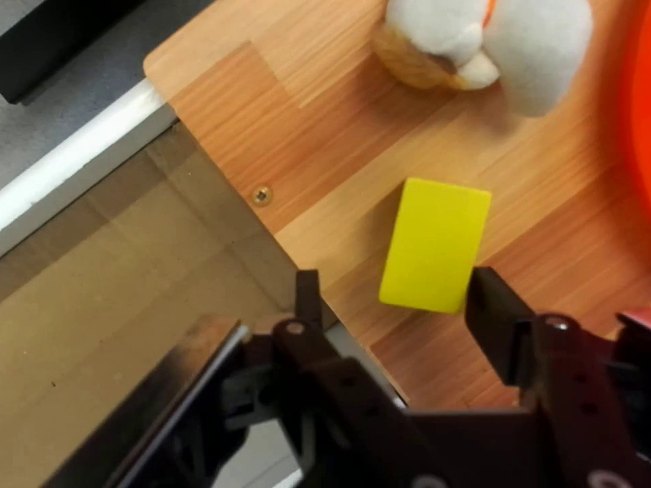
The z-distance from the camera to the spot at pixel (x=557, y=293) is 19.4 centimetres.
The distance between the lens and the spot at pixel (x=340, y=38) is 16.8 centimetres.
The spot at pixel (x=68, y=357) and the spot at pixel (x=196, y=308) are 7.7 centimetres apart.
The z-distance from the camera to the spot at pixel (x=68, y=357) is 27.8 centimetres.
